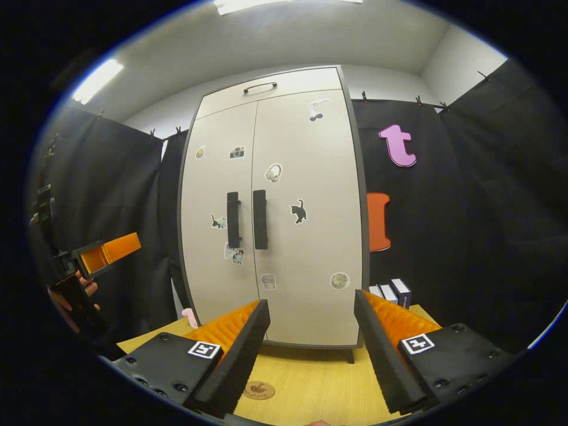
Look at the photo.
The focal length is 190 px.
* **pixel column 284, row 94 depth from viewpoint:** 49 cm
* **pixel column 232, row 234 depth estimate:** 45 cm
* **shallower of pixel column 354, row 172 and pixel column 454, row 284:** Pixel column 354, row 172
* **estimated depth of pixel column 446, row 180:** 74 cm
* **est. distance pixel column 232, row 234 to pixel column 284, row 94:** 50 cm
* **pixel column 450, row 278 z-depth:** 69 cm
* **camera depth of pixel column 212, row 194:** 50 cm
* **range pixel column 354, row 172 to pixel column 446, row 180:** 81 cm
